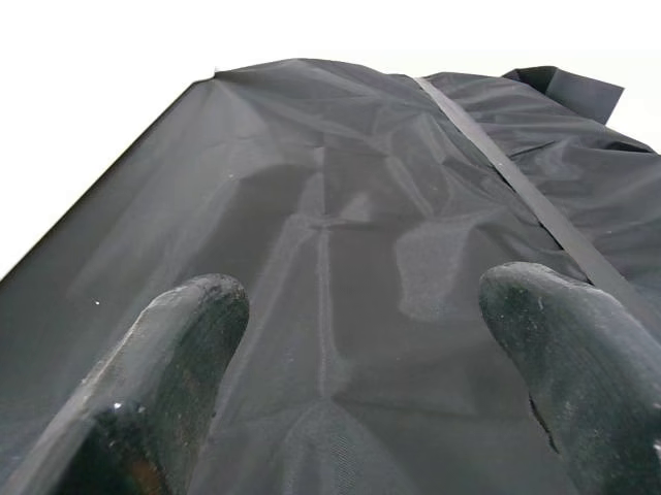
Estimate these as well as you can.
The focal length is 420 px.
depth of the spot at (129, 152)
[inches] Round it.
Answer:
About 13 in.
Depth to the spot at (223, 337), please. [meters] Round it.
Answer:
About 0.09 m.
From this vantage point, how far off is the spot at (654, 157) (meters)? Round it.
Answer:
About 0.28 m.
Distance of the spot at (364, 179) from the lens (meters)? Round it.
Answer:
About 0.29 m.
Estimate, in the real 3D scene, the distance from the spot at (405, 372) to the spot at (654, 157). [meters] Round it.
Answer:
About 0.25 m.
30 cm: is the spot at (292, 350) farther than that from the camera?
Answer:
No.
